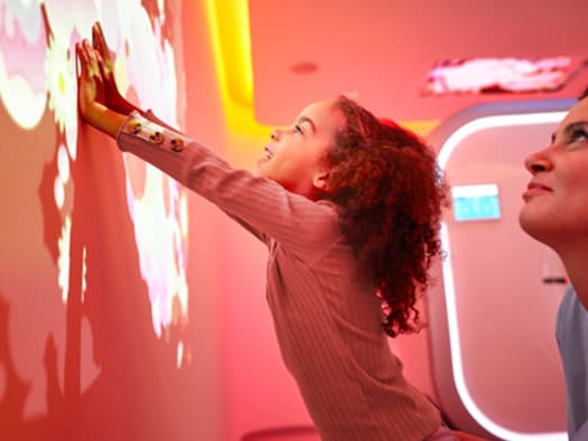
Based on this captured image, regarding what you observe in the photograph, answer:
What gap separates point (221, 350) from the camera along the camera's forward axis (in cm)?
293

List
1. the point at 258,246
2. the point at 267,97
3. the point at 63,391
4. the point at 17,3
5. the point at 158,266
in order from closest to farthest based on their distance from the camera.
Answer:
1. the point at 17,3
2. the point at 63,391
3. the point at 158,266
4. the point at 267,97
5. the point at 258,246

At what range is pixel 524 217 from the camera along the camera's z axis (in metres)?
1.02

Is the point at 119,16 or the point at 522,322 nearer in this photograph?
the point at 119,16

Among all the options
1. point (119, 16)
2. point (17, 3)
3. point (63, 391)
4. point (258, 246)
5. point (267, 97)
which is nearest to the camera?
point (17, 3)

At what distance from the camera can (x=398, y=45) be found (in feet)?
8.29

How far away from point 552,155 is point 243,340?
3.02 metres

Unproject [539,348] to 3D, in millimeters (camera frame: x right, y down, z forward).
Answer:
(1545, 810, 3422)

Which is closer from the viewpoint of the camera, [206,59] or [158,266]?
[158,266]

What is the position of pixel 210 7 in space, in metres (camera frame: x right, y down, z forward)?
(-0.42, -1.06, 2.60)

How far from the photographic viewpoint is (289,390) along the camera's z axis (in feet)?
12.2

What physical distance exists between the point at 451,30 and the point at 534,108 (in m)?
1.47

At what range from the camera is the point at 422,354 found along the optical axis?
3.55 m

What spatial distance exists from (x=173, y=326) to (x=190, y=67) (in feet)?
3.44

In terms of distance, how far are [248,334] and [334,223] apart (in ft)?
9.30

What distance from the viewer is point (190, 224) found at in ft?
6.42

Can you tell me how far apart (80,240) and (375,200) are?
2.06 ft

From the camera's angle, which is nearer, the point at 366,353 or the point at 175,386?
the point at 366,353

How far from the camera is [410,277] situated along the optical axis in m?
1.24

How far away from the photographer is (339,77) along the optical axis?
286 centimetres

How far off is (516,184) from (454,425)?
5.34 ft

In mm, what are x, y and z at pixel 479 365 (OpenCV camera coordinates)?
(1165, 911, 3387)

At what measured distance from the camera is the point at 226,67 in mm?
3445
